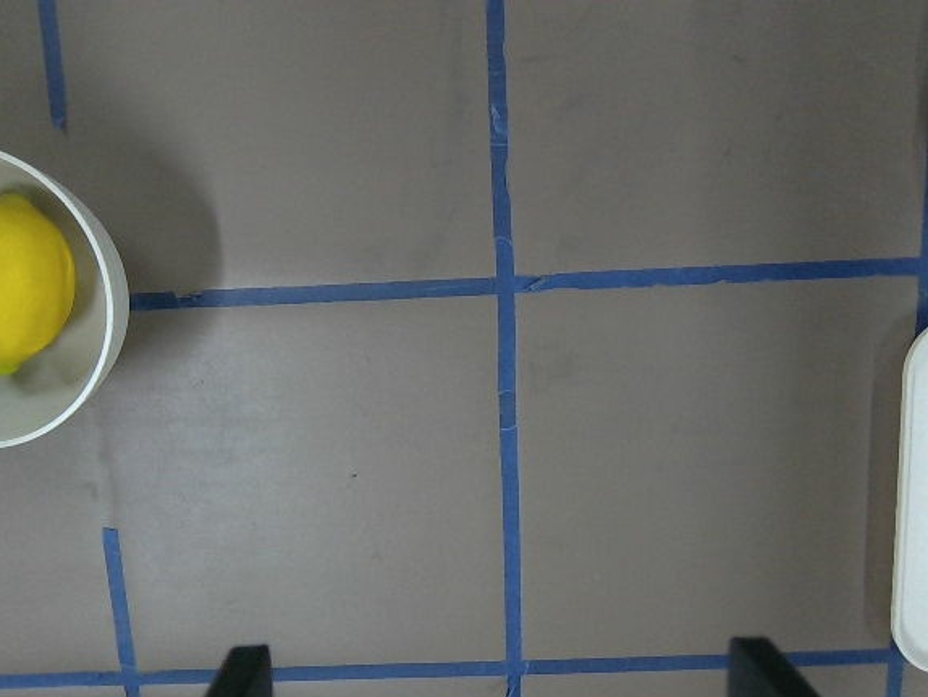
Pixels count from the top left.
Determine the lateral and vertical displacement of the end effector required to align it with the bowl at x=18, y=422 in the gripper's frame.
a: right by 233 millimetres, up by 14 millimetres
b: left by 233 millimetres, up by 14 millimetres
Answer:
b
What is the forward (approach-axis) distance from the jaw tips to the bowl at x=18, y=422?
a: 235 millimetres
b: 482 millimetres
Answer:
a
